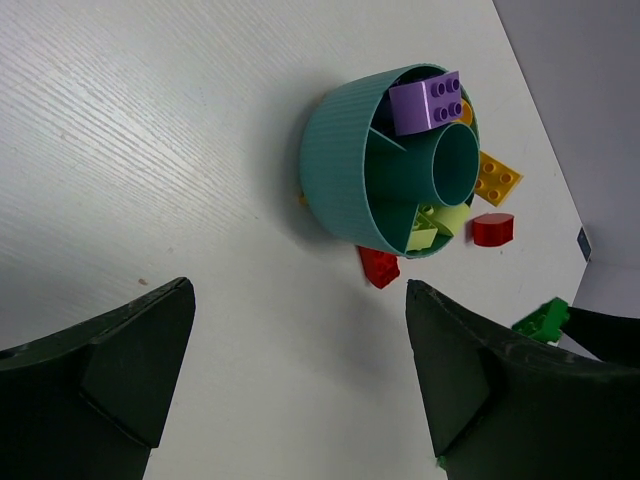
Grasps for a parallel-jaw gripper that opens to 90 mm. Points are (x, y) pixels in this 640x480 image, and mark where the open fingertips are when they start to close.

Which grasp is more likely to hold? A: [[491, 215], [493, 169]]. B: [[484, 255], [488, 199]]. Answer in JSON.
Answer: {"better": "B", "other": "finger_hits_object"}

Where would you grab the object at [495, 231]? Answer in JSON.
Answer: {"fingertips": [[477, 251], [490, 206]]}

